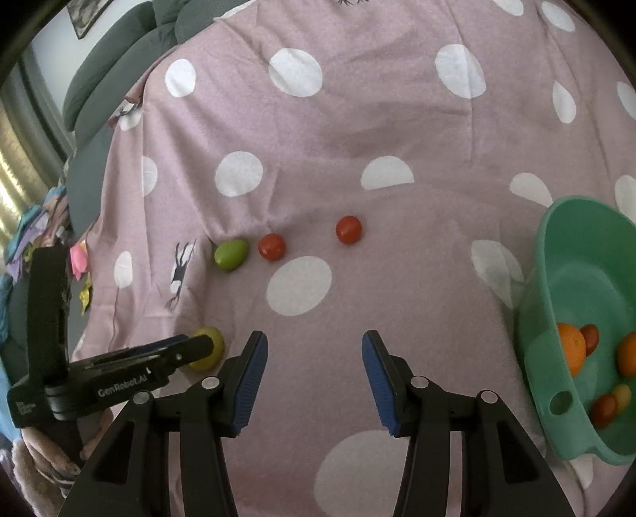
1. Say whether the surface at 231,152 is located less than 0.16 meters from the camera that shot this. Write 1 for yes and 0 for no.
0
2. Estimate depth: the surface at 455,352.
About 0.150 meters from the camera.
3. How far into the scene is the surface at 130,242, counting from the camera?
Its depth is about 0.352 meters.
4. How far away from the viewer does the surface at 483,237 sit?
The depth is 0.178 meters.
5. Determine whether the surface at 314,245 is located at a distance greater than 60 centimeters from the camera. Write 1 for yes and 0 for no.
0
